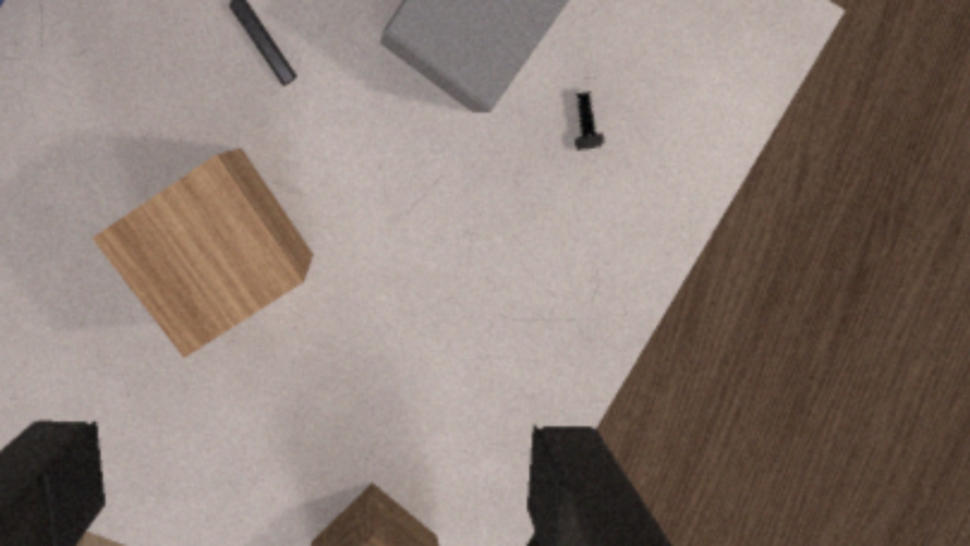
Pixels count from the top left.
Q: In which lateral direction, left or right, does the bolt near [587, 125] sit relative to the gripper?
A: right
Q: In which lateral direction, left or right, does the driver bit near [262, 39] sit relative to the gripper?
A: left
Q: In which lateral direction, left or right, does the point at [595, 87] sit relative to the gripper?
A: right
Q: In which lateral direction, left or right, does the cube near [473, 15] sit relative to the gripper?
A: right
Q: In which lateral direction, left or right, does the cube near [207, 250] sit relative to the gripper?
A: left
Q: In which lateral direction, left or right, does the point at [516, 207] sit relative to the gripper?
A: right
